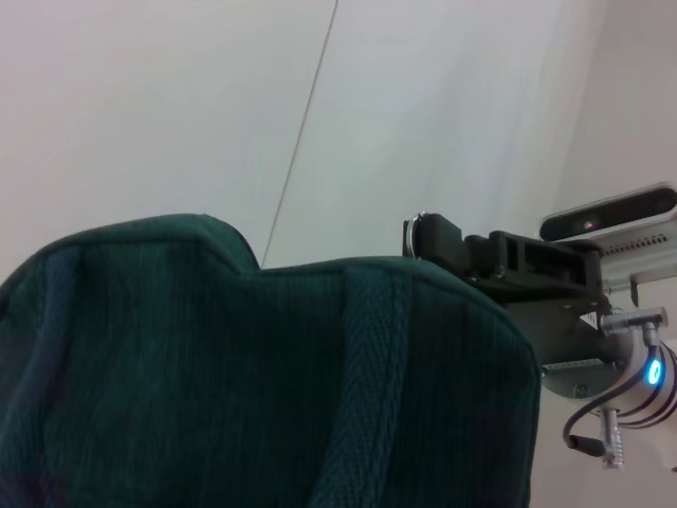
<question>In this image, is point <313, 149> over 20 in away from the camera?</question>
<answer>yes</answer>
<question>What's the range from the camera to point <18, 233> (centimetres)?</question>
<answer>roughly 44.3 cm</answer>
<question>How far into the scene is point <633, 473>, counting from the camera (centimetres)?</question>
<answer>roughly 129.7 cm</answer>
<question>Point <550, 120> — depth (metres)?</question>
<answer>roughly 1.290 m</answer>
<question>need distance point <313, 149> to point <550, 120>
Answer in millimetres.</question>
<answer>roughly 773 mm</answer>
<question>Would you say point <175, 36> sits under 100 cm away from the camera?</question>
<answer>yes</answer>
